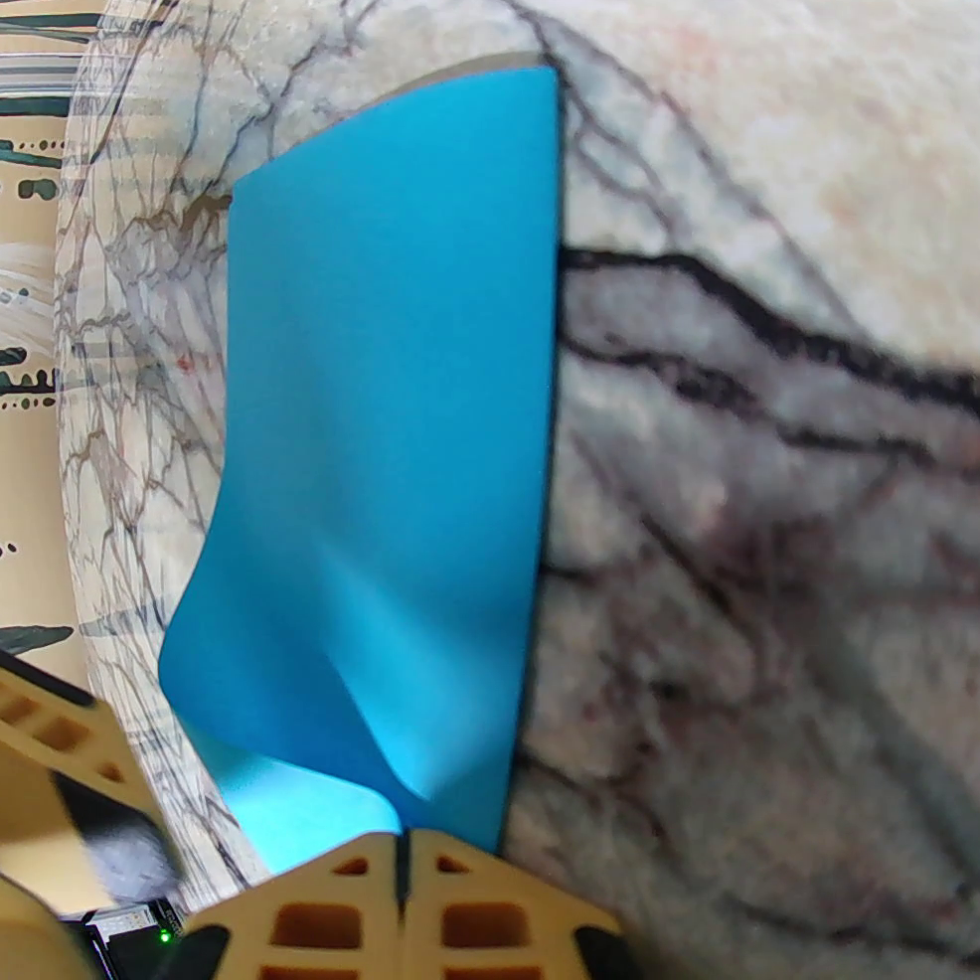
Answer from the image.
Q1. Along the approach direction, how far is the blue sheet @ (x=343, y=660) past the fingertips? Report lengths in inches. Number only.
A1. 1.0

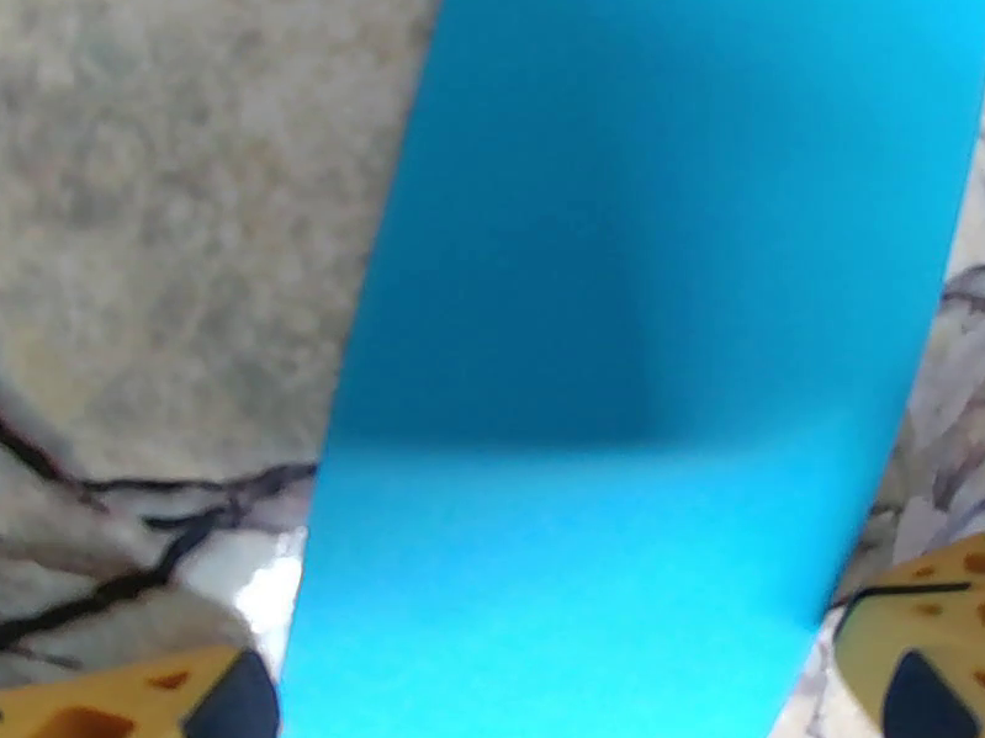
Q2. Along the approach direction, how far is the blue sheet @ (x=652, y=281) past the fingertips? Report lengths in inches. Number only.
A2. 1.4

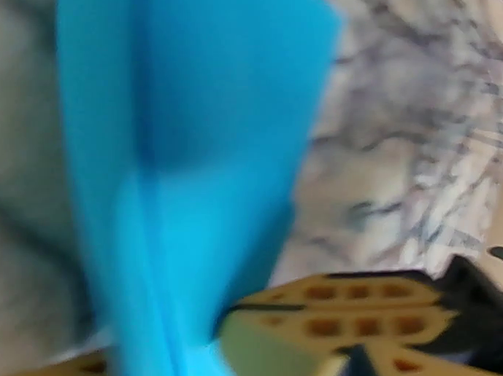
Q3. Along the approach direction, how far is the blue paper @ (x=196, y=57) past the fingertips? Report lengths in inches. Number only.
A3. 1.4

